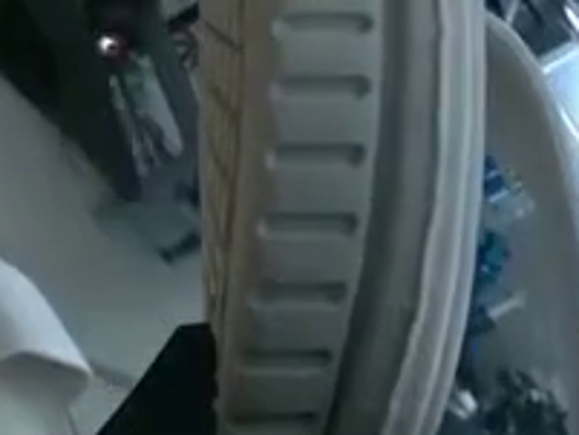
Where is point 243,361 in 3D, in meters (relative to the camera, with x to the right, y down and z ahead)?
(-0.004, 0.012, 0.077)

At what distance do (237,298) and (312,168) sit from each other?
0.012 meters

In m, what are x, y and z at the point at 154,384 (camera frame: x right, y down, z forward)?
(-0.013, 0.016, 0.089)

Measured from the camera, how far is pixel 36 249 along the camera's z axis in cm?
314.5

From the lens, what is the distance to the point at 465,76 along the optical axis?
3.03 inches

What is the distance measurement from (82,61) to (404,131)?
21.9 cm

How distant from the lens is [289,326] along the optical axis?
3.00 inches

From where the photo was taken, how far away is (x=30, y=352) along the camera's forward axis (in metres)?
0.488

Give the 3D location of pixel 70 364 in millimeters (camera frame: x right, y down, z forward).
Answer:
(-121, 81, 511)

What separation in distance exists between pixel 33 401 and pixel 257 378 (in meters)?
0.471

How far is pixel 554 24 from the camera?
15.930 feet

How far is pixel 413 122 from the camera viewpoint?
7.6 centimetres

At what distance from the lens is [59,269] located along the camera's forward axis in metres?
3.217

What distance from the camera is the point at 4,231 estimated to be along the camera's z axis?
303.4 centimetres

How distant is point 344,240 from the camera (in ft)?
0.249
